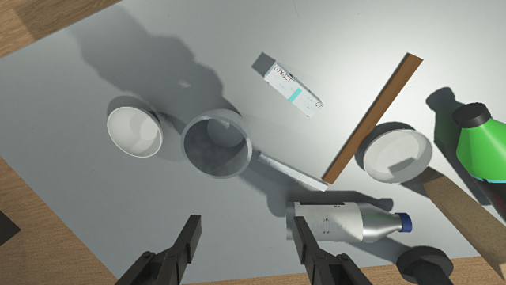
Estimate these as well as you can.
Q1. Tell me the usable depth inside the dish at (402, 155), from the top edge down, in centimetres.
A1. 1.5

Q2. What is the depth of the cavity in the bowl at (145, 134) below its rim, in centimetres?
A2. 2.5

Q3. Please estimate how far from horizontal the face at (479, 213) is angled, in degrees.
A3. 90

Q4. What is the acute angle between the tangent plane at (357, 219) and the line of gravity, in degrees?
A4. 37

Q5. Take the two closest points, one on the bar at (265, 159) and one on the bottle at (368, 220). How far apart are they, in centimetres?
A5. 1.8

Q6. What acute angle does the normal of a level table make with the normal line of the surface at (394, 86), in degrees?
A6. 1

